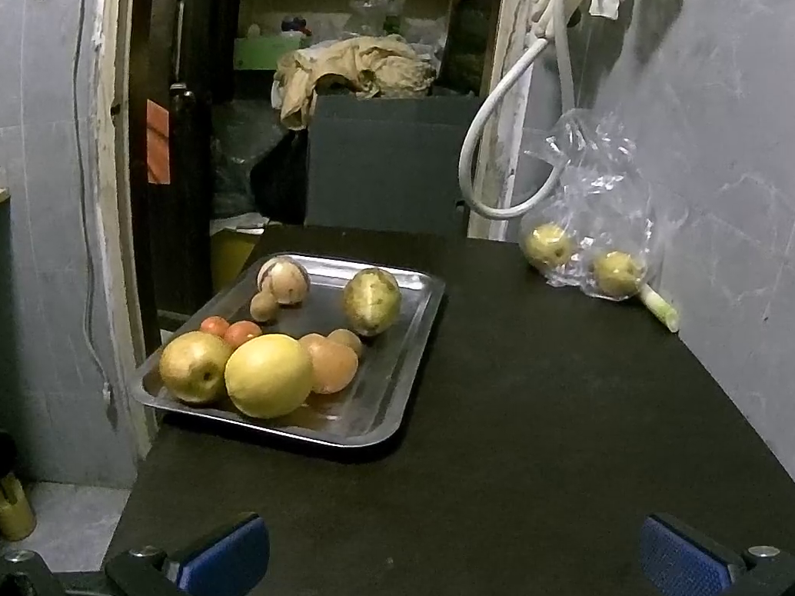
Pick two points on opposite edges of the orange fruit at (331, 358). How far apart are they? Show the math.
True span ≈ 4.1 cm
Opposite edges: (326, 338), (339, 391)
Span in pixels = √((339 - 326)² + (391 - 338)²) = 55 px
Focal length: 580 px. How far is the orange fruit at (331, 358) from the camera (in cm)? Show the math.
Distance = focal length · true span / span in pixels = 580 · 4.1 / 55 = 43.2 cm
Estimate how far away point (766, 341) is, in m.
0.41
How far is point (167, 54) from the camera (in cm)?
144.3
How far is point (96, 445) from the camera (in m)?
1.22
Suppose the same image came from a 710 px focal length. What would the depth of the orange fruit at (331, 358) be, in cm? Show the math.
Distance = focal length · true span / span in pixels = 710 · 4.1 / 55 = 52.9 cm
